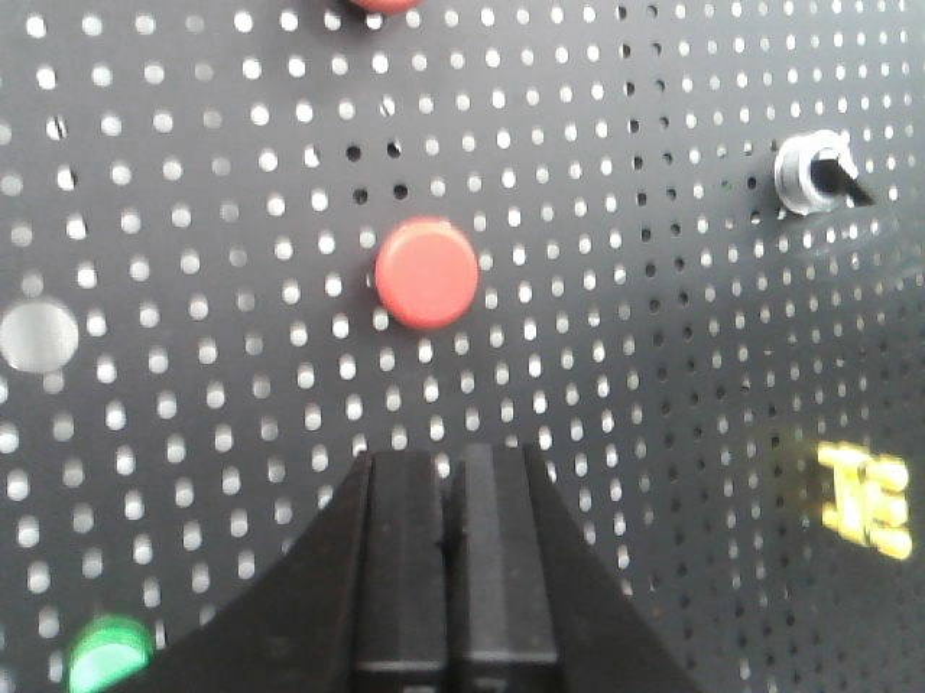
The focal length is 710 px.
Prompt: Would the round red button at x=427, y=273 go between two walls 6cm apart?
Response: Yes

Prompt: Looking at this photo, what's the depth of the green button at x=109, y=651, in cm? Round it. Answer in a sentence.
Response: Along the camera's viewing axis, the green button at x=109, y=651 is 23cm out.

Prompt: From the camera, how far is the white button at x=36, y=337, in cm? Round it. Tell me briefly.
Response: The white button at x=36, y=337 sits 23cm from the camera.

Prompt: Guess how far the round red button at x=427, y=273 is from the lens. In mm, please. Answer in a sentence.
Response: In camera coordinates, the round red button at x=427, y=273 has a depth of 256mm.

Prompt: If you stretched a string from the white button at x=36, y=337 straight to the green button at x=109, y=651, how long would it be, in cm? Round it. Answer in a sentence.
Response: A string stretched from the white button at x=36, y=337 to the green button at x=109, y=651 would measure 10cm.

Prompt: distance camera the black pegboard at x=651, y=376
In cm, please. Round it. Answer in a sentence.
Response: From the viewpoint of this photo, the black pegboard at x=651, y=376 is 32cm away.

